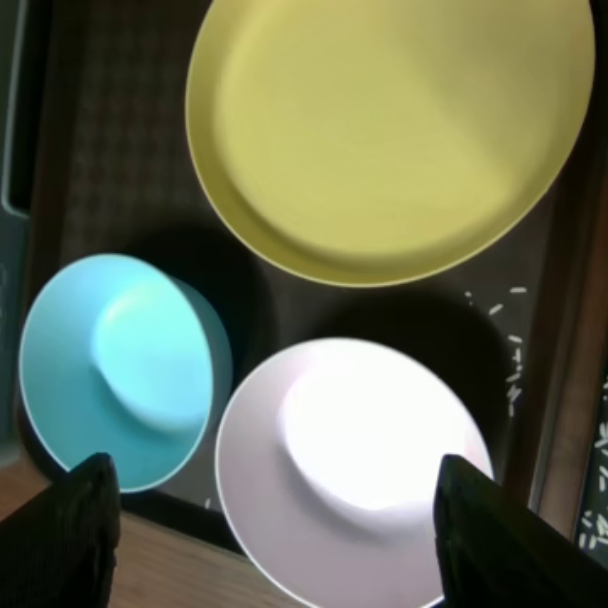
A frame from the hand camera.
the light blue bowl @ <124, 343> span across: 11.4 centimetres
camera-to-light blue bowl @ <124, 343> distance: 32.7 centimetres
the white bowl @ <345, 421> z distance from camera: 27.1 centimetres
